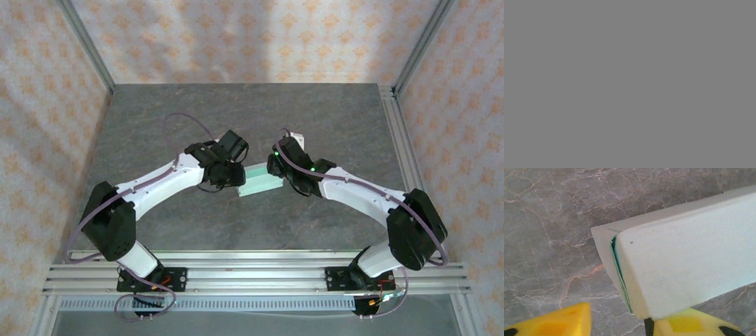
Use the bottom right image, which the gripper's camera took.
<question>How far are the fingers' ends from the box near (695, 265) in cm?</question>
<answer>4.3 centimetres</answer>
